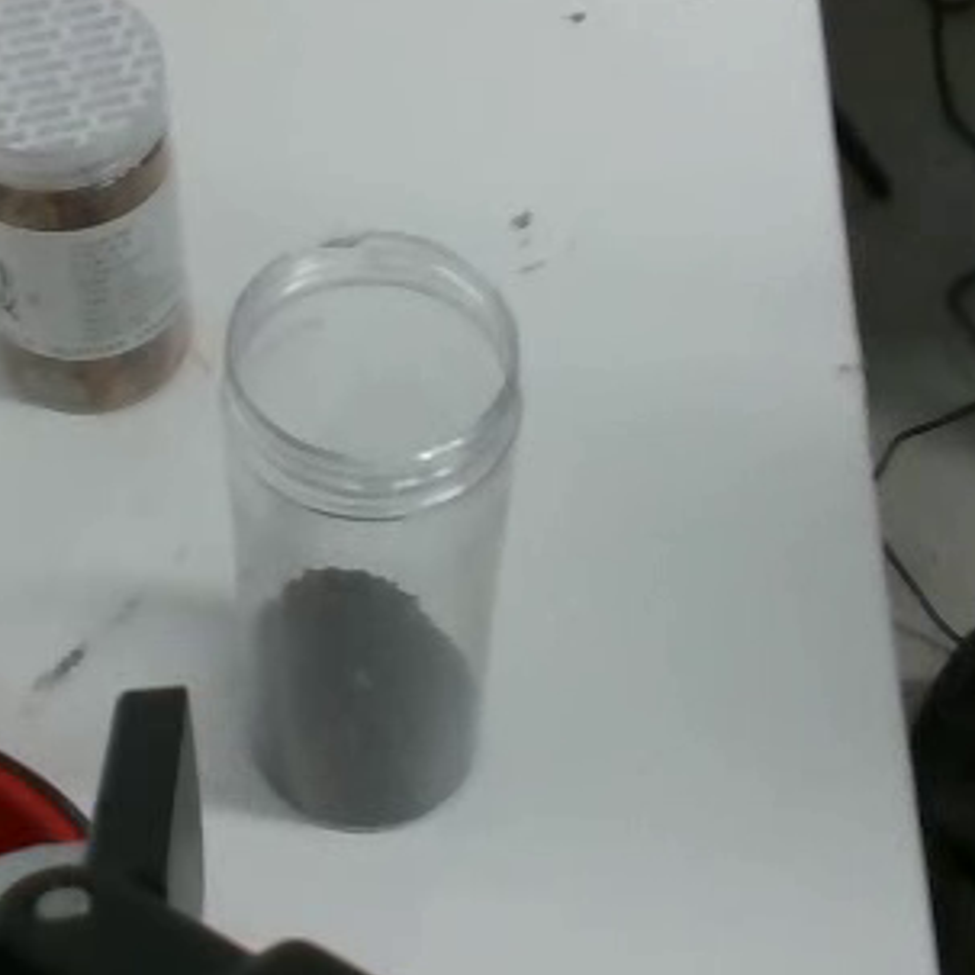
Approaching the white patterned lid at [49, 75] to sweep it apart from the jar at [371, 349]: come at it from the right or left, in camera terms?
Right.

If the image is split into two equal columns numbered 0 and 1 from the right, which holds the white patterned lid at [49, 75], column 1 or column 0?
Column 1.

